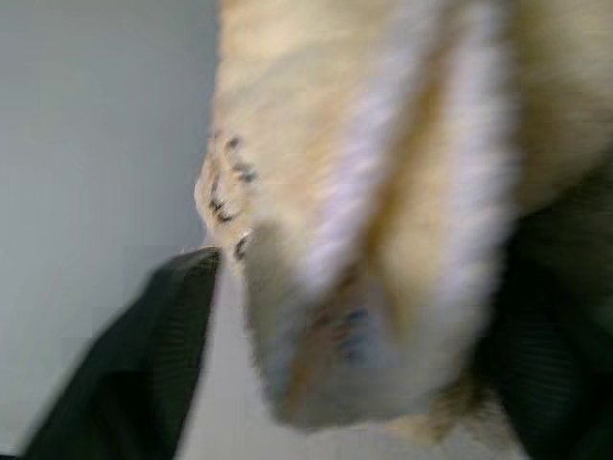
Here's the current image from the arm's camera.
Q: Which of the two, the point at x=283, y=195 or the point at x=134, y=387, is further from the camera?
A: The point at x=283, y=195.
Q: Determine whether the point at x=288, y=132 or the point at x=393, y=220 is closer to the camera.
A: The point at x=393, y=220.
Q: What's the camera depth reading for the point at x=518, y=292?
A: Approximately 7.1 cm.
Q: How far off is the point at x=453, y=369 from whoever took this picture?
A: Approximately 6.8 cm.
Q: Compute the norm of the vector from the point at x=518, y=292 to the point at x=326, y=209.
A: Approximately 3.9 cm.
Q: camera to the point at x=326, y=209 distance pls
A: Approximately 7.5 cm.
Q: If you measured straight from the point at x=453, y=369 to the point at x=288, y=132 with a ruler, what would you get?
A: Approximately 6.7 cm.
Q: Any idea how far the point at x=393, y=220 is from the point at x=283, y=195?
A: Approximately 3.2 cm.
